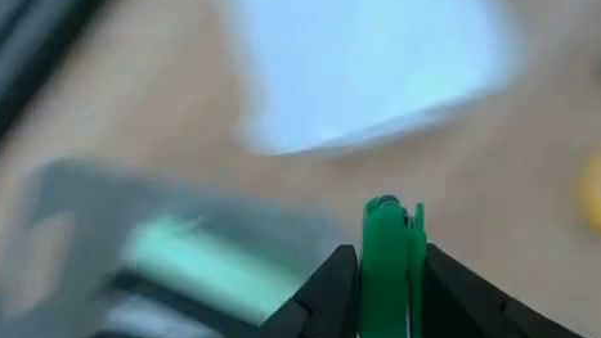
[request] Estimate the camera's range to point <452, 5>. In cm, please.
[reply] I'd estimate 28.0 cm.
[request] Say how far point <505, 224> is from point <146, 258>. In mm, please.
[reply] I get 224 mm.
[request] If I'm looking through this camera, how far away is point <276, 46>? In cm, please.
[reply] About 30.8 cm from the camera.
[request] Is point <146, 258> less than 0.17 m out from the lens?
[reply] no
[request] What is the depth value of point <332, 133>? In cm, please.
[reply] I'd estimate 21.4 cm.
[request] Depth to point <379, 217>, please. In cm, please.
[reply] 9.5 cm or so.
